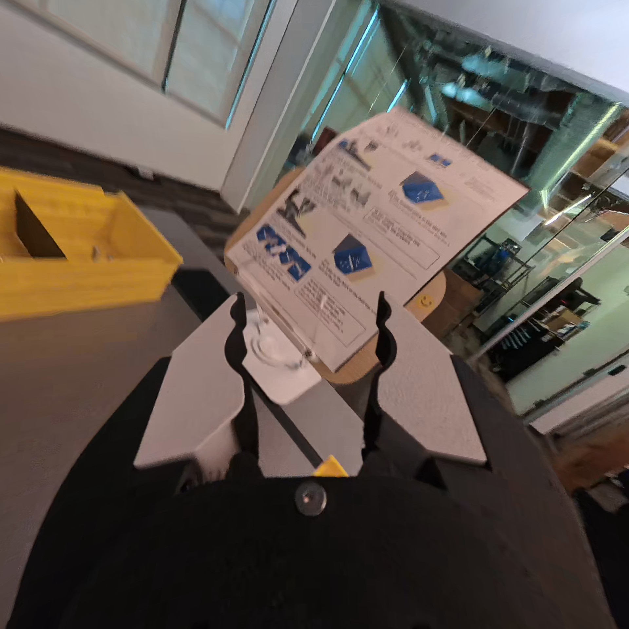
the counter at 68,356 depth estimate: 34.2 cm.
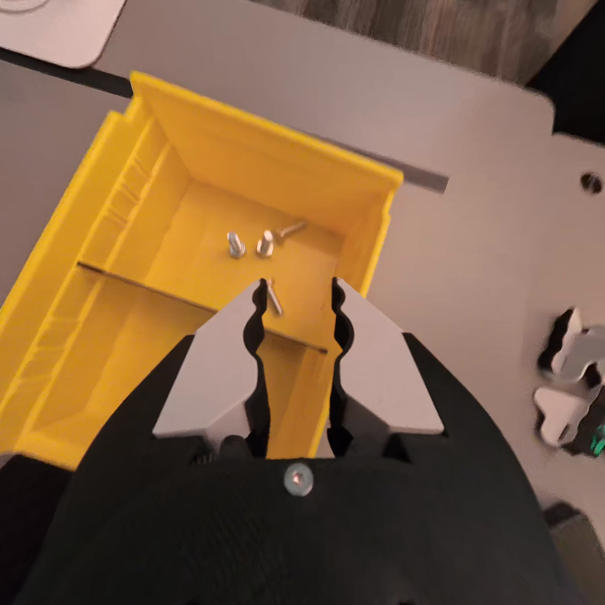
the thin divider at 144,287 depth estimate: 20.2 cm.
